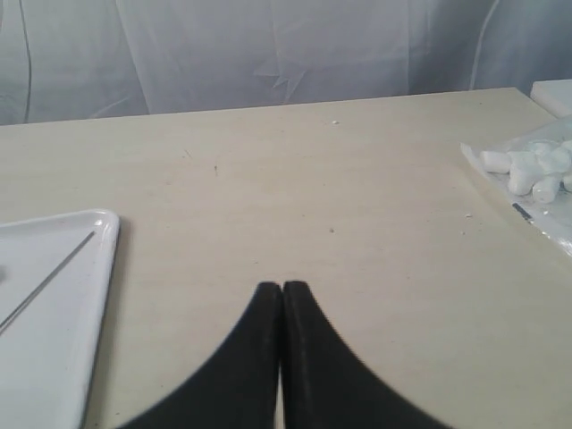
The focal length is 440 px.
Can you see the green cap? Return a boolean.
false

Find the tray. Give the pixel, then the depth in cm. Not visible? Then just say "n/a".
column 54, row 357, 31.4 cm

distance from the point at column 33, row 390 to the point at column 188, row 200 (cm)?
22.7 cm

how much further is the point at column 196, row 128 than the point at column 130, row 391 from the cam
Use cm.
33.8 cm

